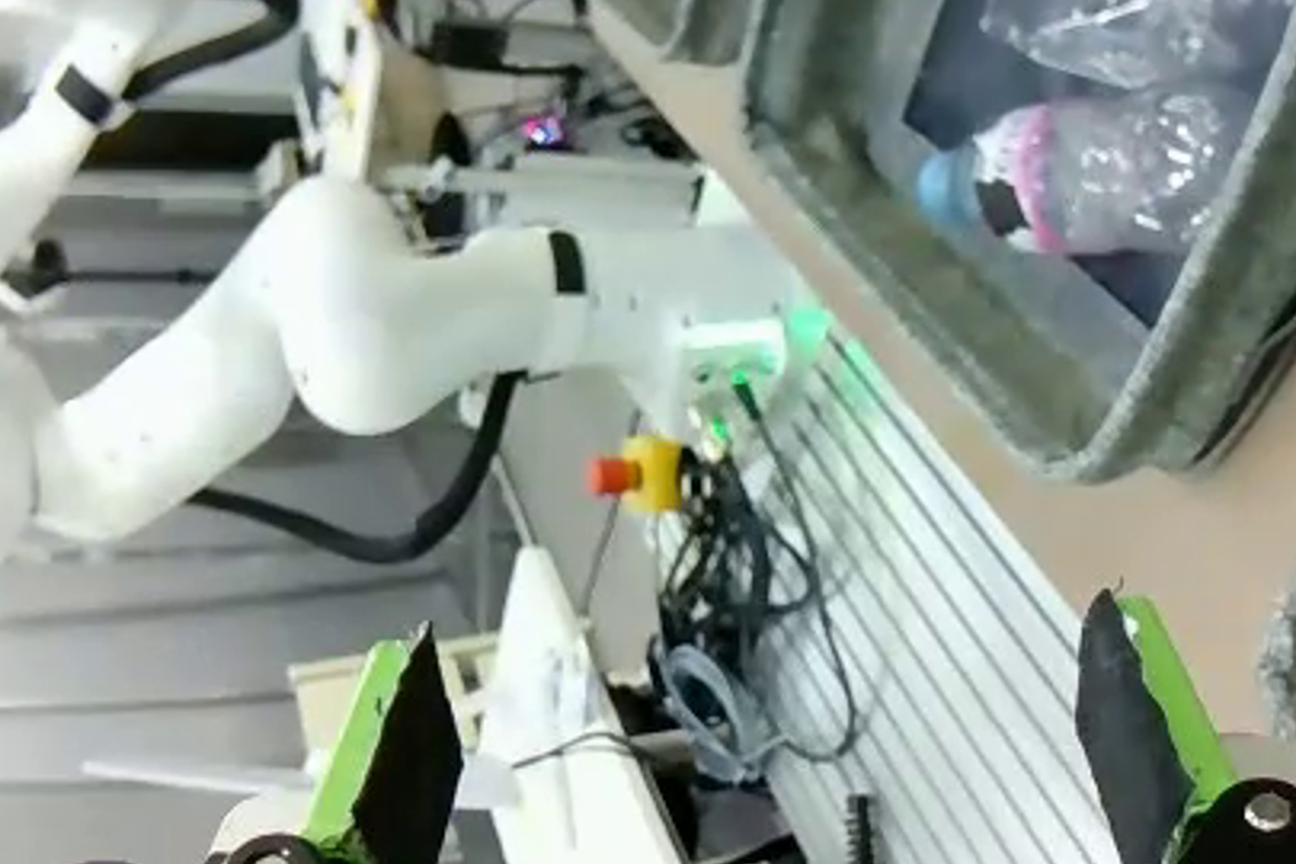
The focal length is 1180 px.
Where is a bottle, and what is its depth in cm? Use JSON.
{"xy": [1092, 171], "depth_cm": 39.0}
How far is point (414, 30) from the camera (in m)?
2.200
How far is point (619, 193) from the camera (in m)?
2.648
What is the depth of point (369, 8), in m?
2.307
